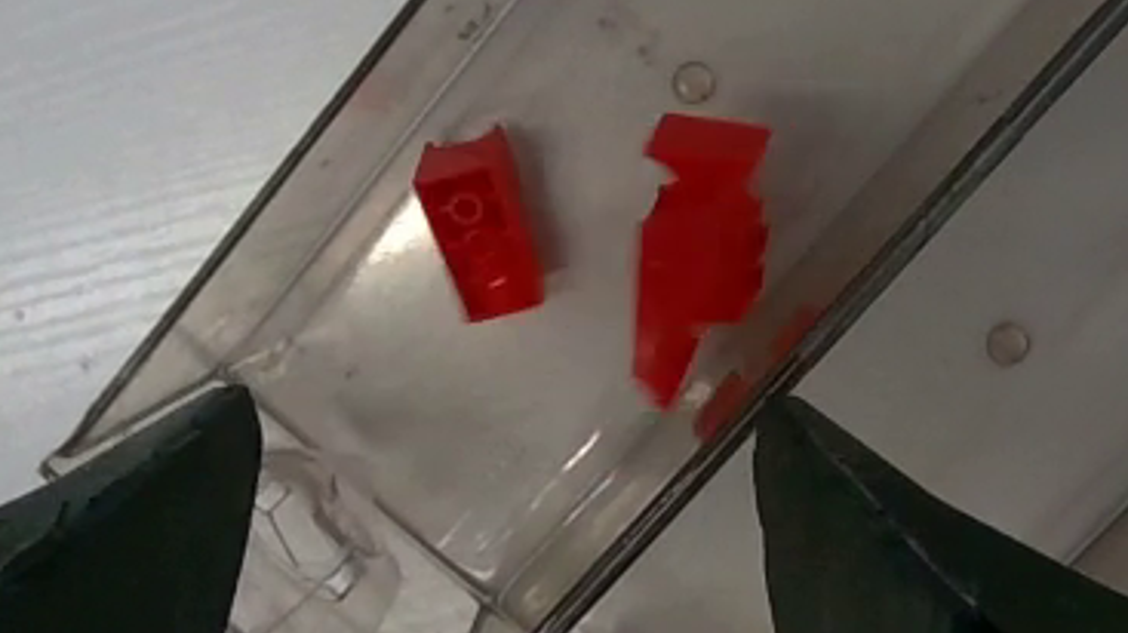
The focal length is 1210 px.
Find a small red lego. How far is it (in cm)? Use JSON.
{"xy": [468, 182], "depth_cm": 22.5}
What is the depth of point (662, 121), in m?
0.23
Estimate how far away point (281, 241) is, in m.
0.21
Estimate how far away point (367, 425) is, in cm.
25.0
